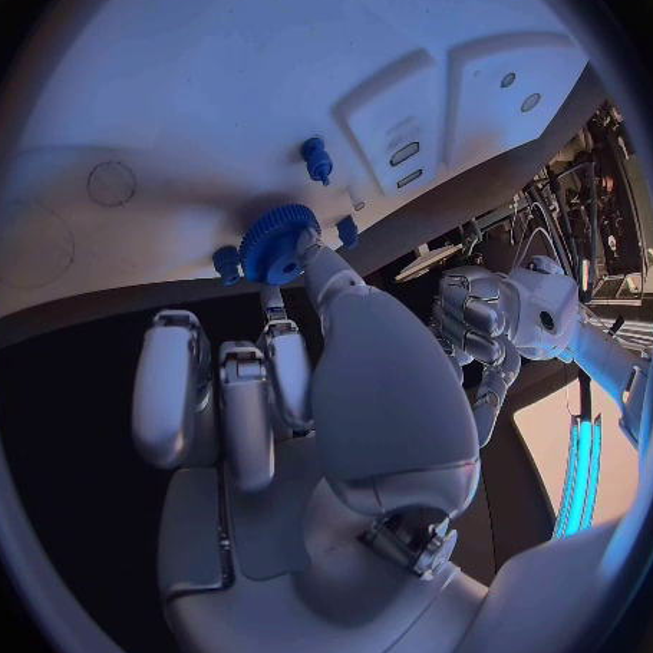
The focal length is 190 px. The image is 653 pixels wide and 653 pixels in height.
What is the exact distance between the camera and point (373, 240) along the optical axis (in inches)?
12.02

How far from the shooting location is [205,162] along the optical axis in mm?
66

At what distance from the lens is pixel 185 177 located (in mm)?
66

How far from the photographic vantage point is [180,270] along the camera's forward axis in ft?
0.426

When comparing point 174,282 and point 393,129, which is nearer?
point 393,129

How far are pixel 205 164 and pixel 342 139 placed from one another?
0.240ft

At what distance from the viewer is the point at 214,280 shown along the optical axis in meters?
0.191

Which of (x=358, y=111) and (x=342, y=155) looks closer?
(x=358, y=111)

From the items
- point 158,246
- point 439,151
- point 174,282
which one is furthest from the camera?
point 174,282

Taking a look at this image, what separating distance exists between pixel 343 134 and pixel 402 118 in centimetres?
3.3

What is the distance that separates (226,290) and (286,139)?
0.195m

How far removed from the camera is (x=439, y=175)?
0.157m

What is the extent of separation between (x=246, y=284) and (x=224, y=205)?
16.2cm

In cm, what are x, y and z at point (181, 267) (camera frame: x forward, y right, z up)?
(12.7, -11.7, 3.8)

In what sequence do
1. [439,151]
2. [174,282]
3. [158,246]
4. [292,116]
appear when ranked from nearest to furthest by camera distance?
[292,116] < [158,246] < [439,151] < [174,282]

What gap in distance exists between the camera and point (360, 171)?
124 mm

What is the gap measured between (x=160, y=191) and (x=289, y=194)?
81 mm

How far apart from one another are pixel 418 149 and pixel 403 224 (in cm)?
19.2

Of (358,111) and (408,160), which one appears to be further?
(408,160)

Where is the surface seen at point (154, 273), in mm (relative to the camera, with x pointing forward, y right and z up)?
(111, -133, 33)

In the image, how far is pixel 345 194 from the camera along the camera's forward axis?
0.477 ft

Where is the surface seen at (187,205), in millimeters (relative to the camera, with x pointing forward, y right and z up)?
(82, -76, 53)

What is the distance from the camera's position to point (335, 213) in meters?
0.168
